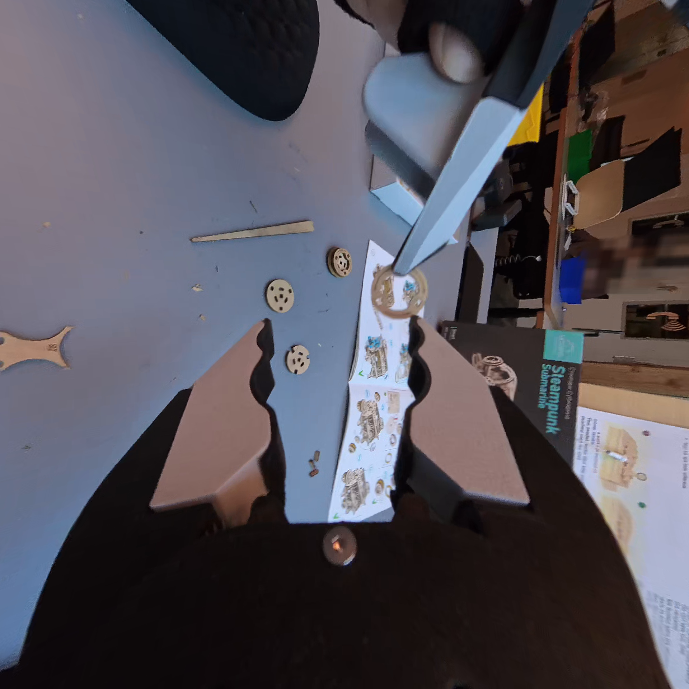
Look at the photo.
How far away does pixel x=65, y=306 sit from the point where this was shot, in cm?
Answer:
13.7 cm
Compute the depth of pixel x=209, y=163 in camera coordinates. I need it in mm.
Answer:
183 mm
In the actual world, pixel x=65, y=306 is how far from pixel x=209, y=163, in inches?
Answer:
4.6 in
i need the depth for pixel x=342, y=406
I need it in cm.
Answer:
29.3 cm
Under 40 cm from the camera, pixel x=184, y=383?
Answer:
yes
